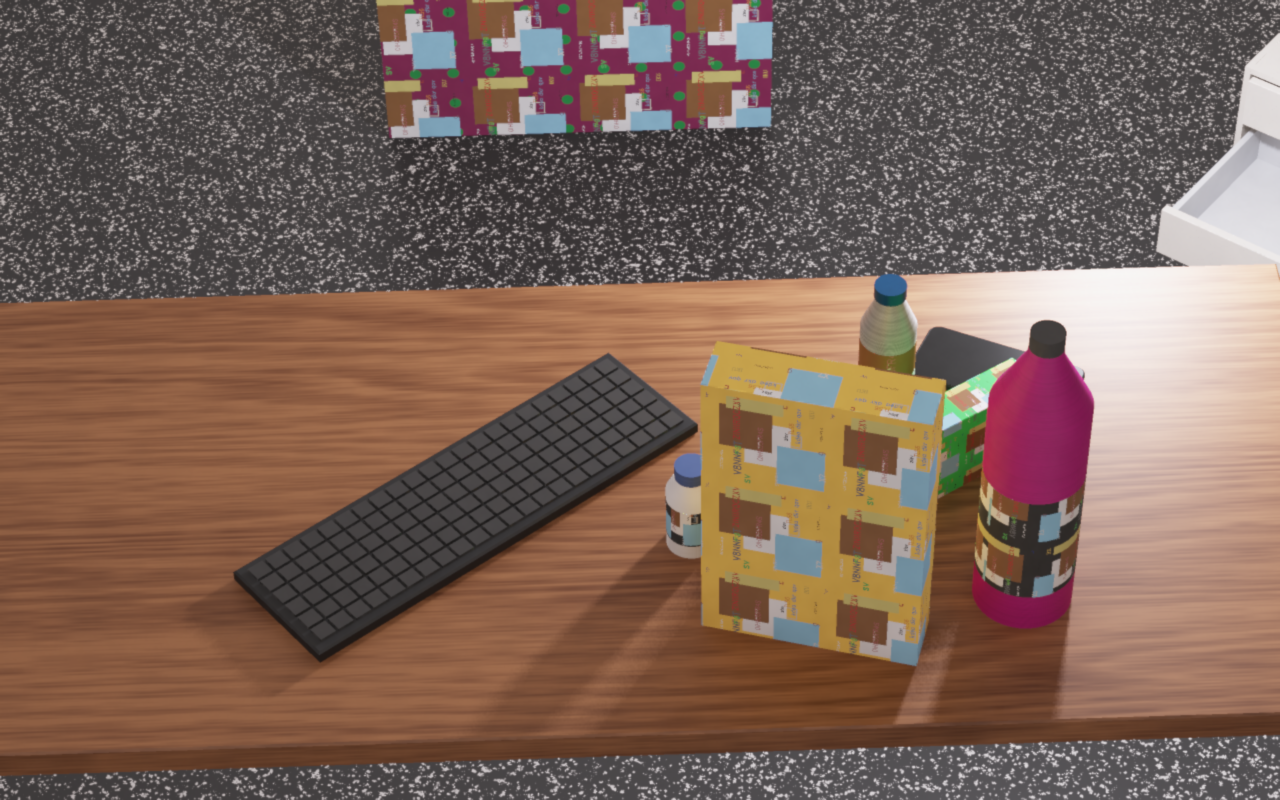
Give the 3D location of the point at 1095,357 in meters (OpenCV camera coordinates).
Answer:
(0.434, -0.040, 2.928)

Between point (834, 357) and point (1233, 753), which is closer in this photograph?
point (834, 357)

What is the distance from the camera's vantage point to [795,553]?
259.4 cm

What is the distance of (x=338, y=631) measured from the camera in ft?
8.77

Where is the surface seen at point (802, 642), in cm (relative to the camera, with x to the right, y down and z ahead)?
(14.1, 21.1, 266.9)

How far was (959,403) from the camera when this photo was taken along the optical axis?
9.056ft

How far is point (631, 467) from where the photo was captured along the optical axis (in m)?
2.82

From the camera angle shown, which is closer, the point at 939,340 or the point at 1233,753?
the point at 939,340

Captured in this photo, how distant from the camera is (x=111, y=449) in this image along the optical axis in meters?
2.86

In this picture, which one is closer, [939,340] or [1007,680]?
[1007,680]

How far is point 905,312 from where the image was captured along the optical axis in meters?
2.78

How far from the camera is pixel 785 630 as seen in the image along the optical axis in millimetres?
2664

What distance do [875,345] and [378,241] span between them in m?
1.77

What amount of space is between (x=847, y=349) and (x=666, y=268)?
147.2 centimetres

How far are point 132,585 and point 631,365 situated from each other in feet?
1.72

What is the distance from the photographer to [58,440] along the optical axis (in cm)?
287.0

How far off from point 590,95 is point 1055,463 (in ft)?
7.00
